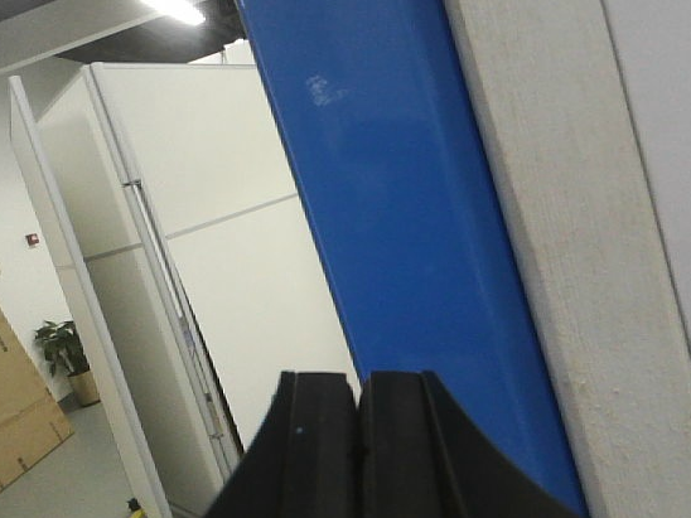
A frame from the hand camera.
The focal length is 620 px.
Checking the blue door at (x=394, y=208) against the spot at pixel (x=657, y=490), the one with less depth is the blue door at (x=394, y=208).
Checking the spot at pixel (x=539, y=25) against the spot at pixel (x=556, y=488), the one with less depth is the spot at pixel (x=539, y=25).
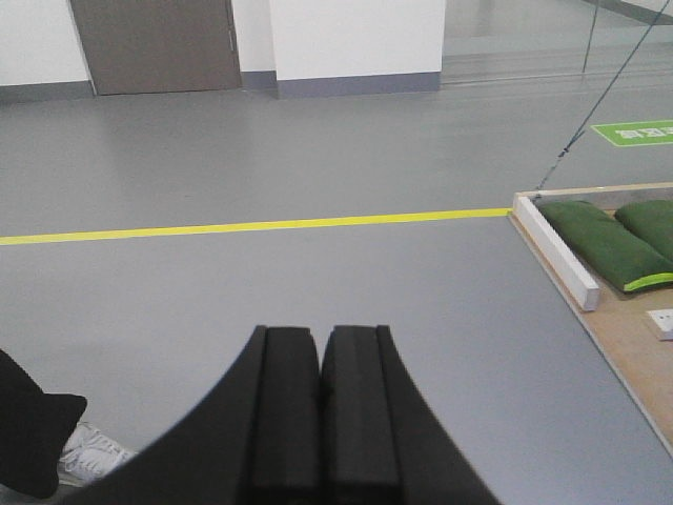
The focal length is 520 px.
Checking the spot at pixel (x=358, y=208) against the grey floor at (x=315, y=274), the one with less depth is the grey floor at (x=315, y=274).
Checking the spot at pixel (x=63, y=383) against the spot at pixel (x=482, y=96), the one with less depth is the spot at pixel (x=63, y=383).
